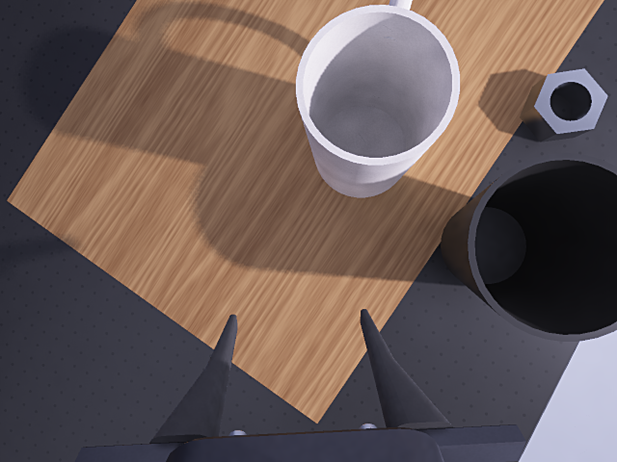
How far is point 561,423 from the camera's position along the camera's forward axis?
933 mm

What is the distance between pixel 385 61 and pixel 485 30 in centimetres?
11.8

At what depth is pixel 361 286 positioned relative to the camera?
268 millimetres

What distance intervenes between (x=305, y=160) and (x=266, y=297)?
0.334 ft

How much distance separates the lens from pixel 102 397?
281mm

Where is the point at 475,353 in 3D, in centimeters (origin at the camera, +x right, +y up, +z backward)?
(11.3, -8.3, -26.1)

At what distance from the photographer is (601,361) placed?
36.61 inches

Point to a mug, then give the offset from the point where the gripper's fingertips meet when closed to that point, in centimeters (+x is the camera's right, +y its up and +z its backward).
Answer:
(375, 95), offset (4.7, 12.3, -8.8)

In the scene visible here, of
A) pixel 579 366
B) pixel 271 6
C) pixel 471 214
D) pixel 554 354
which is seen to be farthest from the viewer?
pixel 579 366

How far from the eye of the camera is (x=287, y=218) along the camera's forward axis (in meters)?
0.274

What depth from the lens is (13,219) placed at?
29.1cm

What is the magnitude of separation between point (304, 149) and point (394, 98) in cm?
7.2

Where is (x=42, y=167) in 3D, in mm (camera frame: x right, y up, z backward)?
(-200, 48, -290)

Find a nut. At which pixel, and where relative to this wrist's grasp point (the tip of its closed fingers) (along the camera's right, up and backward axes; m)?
(577, 97), offset (0.180, 0.123, -0.093)

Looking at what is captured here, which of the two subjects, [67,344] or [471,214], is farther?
[67,344]

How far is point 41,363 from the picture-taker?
0.286m

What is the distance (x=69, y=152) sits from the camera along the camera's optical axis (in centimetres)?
28.9

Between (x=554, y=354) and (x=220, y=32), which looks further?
(x=220, y=32)

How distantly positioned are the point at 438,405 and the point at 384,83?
0.214 meters
